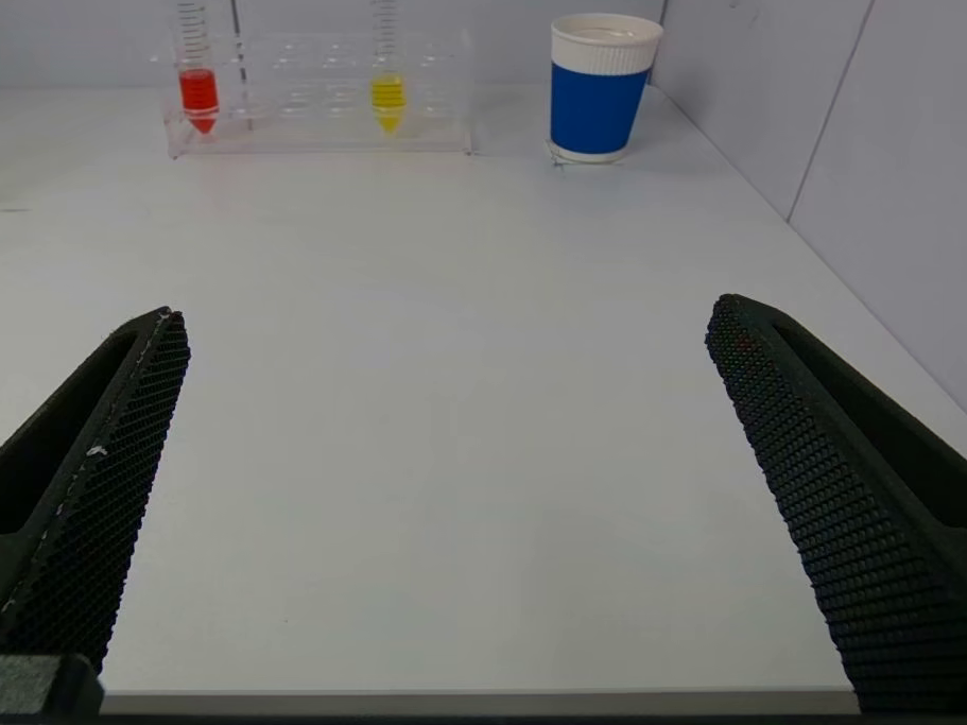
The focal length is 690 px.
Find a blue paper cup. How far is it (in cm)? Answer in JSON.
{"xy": [604, 44], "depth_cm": 45.5}
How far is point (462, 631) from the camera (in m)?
0.23
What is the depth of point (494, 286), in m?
0.39
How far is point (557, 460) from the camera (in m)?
0.28
